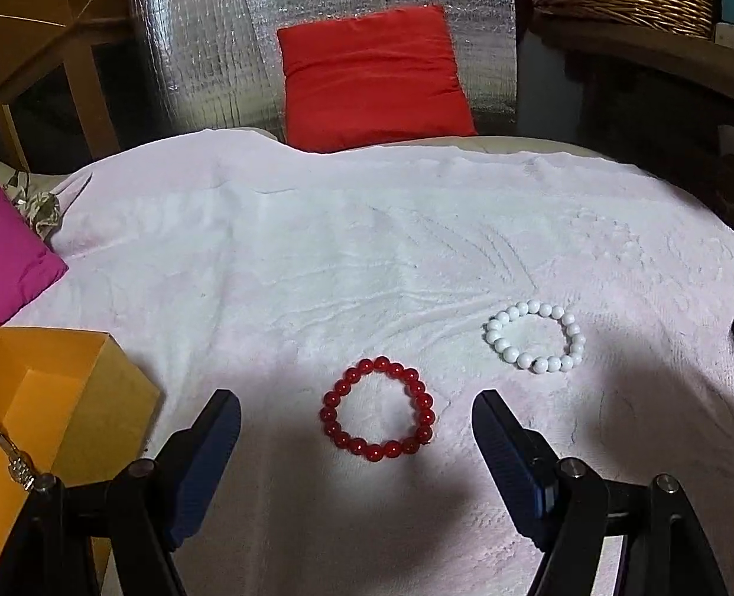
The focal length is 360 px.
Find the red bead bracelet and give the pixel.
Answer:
(379, 409)

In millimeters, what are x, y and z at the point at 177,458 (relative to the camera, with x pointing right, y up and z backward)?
(-46, -39, -74)

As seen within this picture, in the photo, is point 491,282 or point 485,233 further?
point 485,233

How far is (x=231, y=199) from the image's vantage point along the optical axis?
43.8 centimetres

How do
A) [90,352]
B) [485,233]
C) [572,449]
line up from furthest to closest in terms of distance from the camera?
1. [485,233]
2. [90,352]
3. [572,449]

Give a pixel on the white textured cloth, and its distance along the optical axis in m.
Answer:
(354, 247), 0.319 m

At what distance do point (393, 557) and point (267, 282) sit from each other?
0.747ft

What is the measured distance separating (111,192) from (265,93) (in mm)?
532

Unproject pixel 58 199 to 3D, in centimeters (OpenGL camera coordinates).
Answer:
(-55.1, 17.9, -45.6)

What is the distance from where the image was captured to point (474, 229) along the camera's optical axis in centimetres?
32.2

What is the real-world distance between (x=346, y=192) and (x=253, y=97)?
25.68 inches

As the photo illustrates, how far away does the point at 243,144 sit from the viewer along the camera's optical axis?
535mm

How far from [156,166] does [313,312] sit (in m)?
0.472

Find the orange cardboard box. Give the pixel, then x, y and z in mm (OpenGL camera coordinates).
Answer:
(77, 366), at (-215, -51, -202)

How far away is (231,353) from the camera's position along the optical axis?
234 mm

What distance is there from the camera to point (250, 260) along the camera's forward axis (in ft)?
1.062

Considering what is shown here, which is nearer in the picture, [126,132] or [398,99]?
[398,99]

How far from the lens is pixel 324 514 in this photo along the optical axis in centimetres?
15.0

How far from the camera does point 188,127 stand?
0.866 m

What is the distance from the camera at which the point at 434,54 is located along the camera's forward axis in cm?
67.2
